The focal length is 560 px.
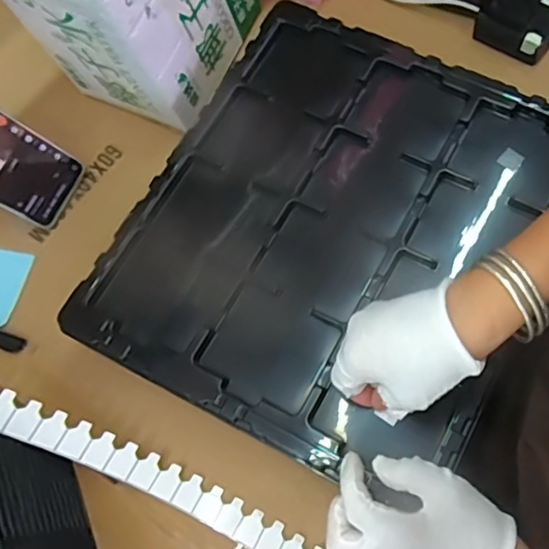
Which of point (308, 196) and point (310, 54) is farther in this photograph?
point (310, 54)

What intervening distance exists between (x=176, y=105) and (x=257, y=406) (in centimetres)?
31.0

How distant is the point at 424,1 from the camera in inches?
23.82

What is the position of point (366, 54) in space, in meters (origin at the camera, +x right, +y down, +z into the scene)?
(0.091, -0.209, 0.531)

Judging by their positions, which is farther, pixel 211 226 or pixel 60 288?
pixel 60 288

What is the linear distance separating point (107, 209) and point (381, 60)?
311 mm

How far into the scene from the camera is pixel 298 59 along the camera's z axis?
0.548 m

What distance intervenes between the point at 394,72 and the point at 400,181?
0.114 m

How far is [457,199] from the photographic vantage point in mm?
471

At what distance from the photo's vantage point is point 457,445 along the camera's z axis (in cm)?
39.6

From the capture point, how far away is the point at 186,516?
48.6 cm

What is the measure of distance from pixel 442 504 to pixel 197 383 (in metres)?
0.209

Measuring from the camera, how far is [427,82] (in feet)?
1.675

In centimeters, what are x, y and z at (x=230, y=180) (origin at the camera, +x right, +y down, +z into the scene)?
(-3.4, -8.4, 51.8)

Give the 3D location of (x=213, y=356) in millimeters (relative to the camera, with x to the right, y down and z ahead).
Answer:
(-46, 67, 470)

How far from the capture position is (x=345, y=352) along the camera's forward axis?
0.373 meters

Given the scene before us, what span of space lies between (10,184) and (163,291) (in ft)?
0.662

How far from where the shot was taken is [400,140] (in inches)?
19.49

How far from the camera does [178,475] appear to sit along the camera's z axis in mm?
494

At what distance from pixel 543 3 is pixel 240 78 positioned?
0.323 meters
